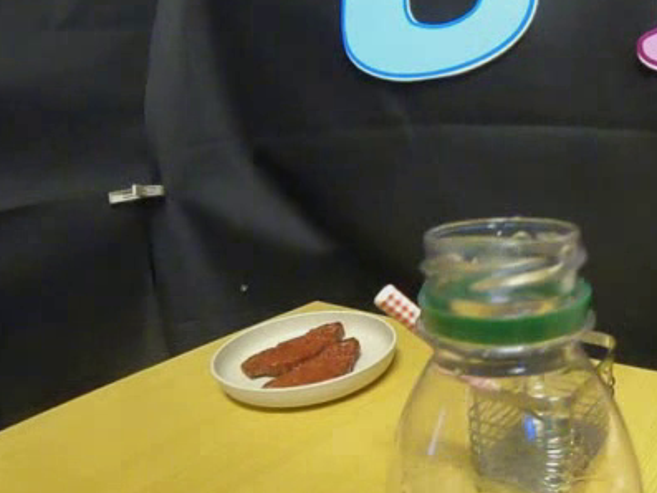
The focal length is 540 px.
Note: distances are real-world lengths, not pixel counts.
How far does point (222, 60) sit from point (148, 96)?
203 mm

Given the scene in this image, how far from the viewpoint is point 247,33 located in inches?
36.43

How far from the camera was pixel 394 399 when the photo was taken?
0.494 meters

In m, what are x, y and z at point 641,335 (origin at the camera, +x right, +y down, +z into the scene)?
(0.332, 0.105, 0.503)

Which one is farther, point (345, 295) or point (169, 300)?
point (169, 300)

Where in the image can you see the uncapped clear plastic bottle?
[513,492]

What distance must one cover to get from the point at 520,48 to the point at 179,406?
1.901 ft

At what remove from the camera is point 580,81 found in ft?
1.653

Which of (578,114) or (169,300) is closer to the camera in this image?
(578,114)

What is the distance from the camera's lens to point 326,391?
50.6cm

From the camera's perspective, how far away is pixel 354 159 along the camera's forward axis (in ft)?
2.539

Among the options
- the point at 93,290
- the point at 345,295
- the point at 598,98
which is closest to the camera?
the point at 598,98

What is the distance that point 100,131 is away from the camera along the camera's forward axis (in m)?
1.046

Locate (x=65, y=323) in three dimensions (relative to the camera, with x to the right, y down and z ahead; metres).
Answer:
(-0.558, 0.143, 1.016)

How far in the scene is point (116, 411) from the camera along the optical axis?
584mm

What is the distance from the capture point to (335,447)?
42.6 cm

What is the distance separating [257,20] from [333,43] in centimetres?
22.9

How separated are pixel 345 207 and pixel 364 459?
1.592 ft
